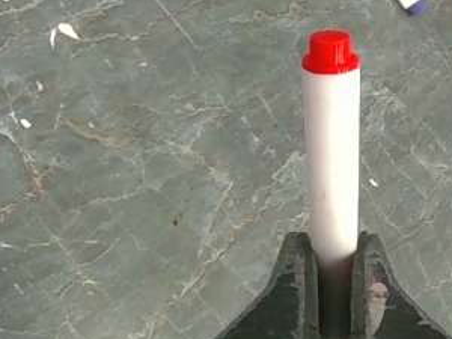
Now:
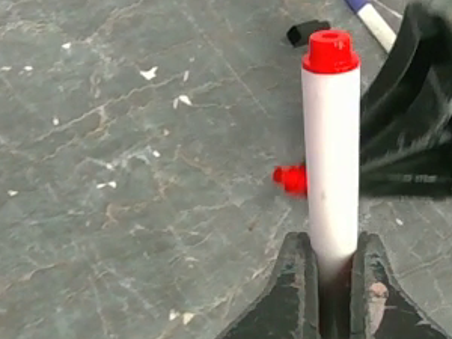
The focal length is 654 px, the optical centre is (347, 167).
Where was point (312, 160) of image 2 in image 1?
moved
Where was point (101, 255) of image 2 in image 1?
out of view
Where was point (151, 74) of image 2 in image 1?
out of view
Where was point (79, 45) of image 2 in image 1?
out of view
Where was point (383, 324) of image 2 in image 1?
on the gripper
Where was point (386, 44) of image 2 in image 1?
out of view
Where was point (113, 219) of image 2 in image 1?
out of view
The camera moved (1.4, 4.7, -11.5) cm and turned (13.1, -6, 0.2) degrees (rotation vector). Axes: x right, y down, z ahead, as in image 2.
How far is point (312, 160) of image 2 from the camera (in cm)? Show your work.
In image 1: it moved, so can't triangulate
Depth ≈ 11.7 cm
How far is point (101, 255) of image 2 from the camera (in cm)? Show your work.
In image 1: out of view, so can't triangulate
Depth ≈ 31.7 cm
